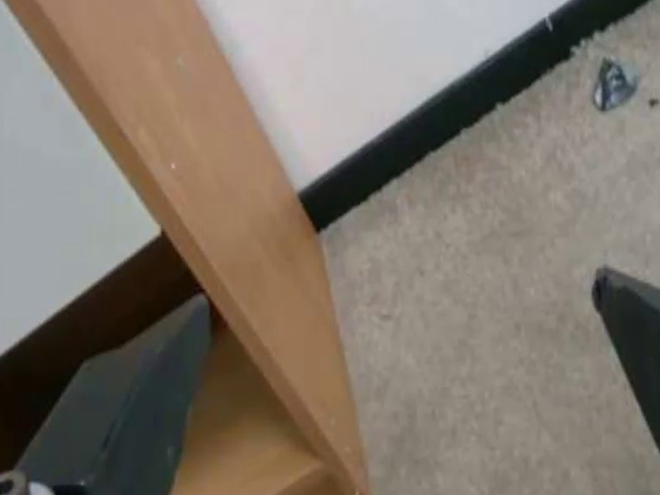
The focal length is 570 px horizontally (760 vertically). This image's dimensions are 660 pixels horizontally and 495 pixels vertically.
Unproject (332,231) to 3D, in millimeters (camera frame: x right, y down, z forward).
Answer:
(4, -16, 753)

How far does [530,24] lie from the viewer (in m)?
0.73

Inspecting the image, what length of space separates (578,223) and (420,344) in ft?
0.63

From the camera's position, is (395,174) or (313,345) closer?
(313,345)

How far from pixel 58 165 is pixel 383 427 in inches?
13.71

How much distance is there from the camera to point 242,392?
0.58 metres

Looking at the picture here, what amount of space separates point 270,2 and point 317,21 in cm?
5.9

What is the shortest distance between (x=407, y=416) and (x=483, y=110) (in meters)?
0.34

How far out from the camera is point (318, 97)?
72.7 centimetres

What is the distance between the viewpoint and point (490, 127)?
0.73 m

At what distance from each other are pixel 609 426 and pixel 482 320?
15.0cm

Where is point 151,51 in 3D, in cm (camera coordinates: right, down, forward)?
(-13.2, -11.0, 43.1)

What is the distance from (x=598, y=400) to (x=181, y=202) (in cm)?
36.0

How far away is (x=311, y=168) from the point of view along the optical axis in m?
0.76

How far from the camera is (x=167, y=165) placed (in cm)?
37.9

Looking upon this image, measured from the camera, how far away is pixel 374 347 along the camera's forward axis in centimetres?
61.9

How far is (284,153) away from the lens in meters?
0.73

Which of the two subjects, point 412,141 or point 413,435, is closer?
point 413,435

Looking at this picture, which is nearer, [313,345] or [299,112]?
[313,345]

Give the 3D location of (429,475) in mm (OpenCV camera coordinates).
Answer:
(90, 153, 506)

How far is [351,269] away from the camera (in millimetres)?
703
